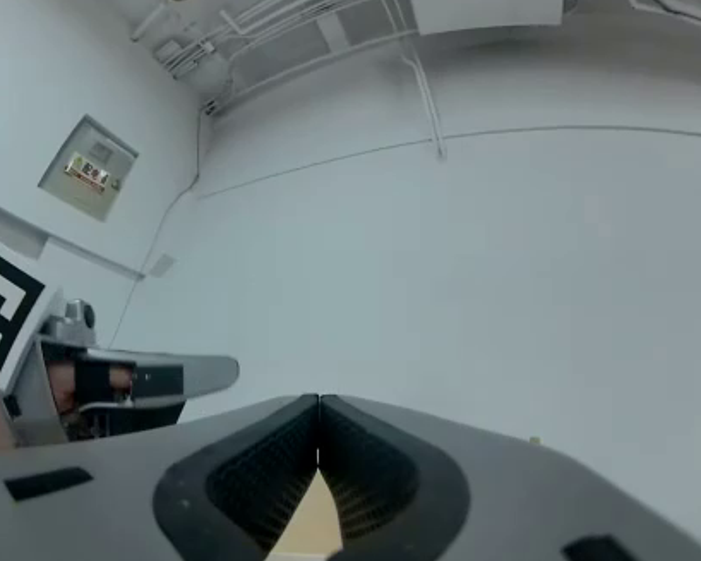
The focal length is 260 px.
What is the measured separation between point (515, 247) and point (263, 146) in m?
1.59

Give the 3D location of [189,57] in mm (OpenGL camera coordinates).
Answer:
(-1187, 1738, -1375)

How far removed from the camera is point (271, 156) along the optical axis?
4.941 feet

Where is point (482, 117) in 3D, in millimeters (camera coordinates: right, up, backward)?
(655, 772, -1079)

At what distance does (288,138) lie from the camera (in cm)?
151.0

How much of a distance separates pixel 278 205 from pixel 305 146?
16.42 inches

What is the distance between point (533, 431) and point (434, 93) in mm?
1580

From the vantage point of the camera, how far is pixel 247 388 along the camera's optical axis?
1.03m

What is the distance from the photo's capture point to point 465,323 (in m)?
0.84

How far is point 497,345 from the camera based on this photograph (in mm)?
785

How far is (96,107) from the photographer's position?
39.48 inches

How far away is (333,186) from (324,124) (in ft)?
1.71

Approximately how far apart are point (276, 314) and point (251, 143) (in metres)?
1.33

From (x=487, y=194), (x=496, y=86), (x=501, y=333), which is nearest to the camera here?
(x=501, y=333)

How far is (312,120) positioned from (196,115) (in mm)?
1195

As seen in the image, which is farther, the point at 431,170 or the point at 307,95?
the point at 307,95

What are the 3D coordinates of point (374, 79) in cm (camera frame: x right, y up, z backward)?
(18.7, 128.3, -142.3)

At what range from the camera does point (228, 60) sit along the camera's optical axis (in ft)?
4.87

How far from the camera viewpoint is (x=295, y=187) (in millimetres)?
1339

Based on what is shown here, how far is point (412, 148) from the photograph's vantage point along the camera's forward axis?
1.16 meters

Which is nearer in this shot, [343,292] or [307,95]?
[343,292]

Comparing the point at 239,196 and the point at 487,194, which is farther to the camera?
the point at 239,196

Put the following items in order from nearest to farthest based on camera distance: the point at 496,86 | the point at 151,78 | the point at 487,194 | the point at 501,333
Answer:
the point at 501,333 → the point at 487,194 → the point at 496,86 → the point at 151,78
